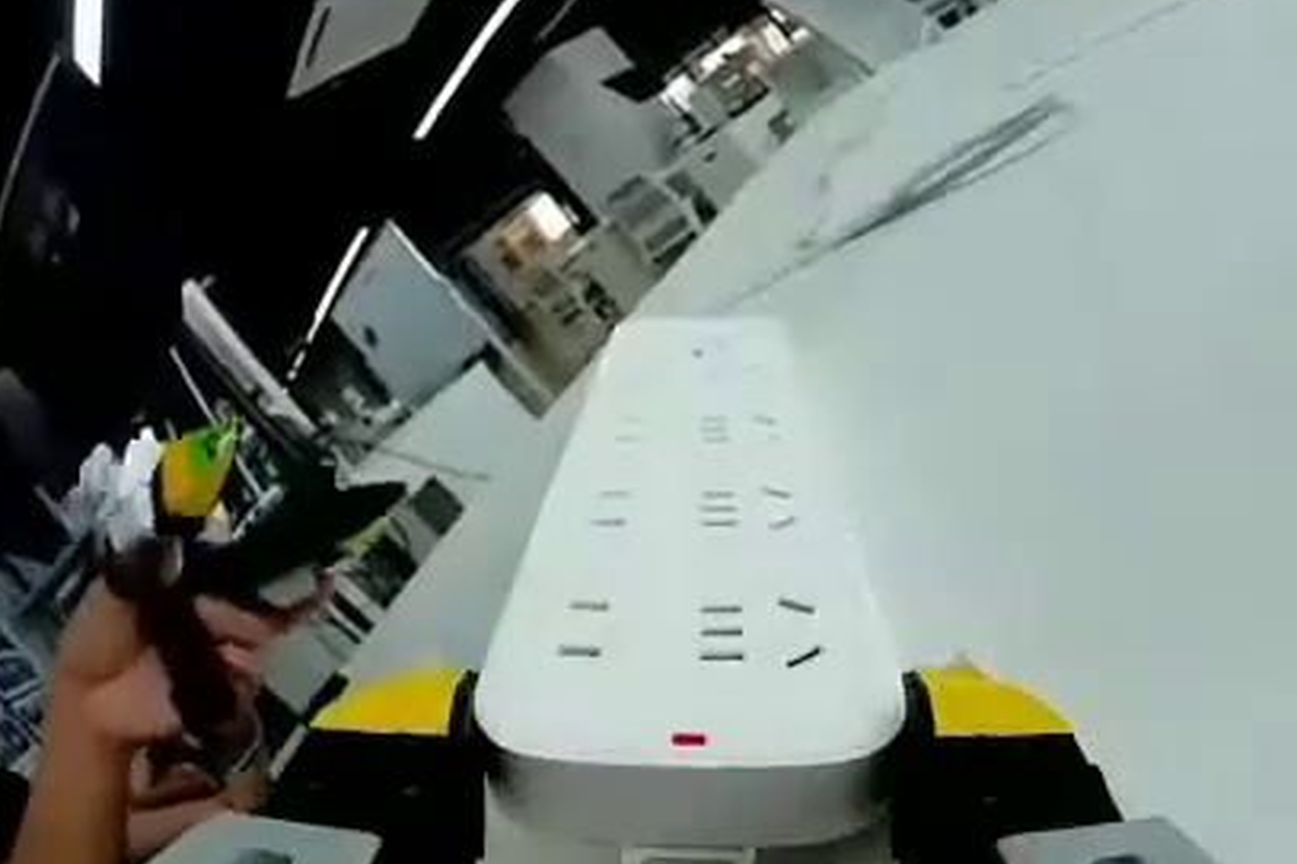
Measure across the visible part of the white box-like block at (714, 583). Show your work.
Physical size: about 6.6 cm
Opposite edges: (517, 583), (865, 583)
Size in the image = 865 - 517 = 348 px
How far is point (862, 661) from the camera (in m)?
0.10
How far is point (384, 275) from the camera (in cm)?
244.1
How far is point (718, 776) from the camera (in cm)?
8.2
